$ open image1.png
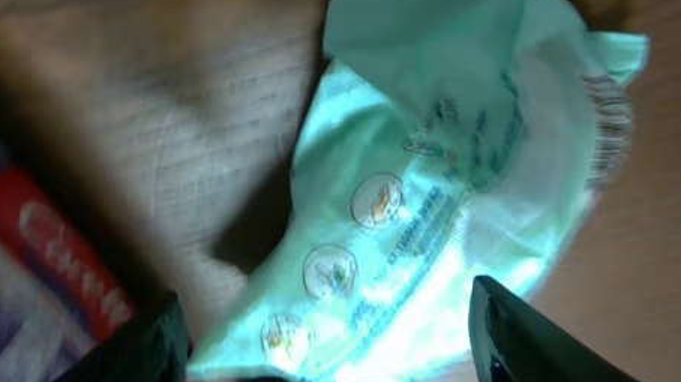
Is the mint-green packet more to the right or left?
right
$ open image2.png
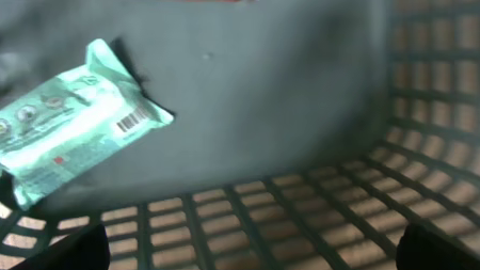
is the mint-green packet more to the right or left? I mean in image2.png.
left
